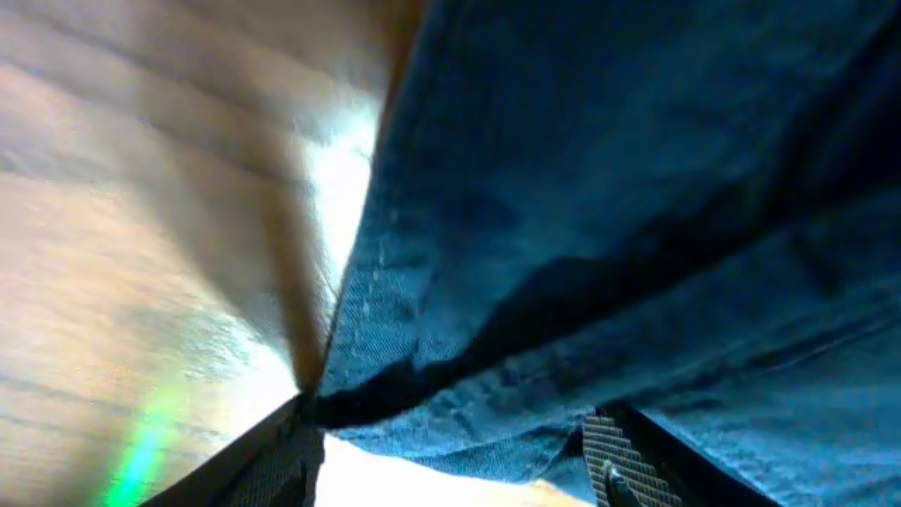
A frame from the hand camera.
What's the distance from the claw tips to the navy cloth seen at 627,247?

2.0 inches.

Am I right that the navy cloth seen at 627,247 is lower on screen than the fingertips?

No.

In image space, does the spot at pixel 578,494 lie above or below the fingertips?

Below.

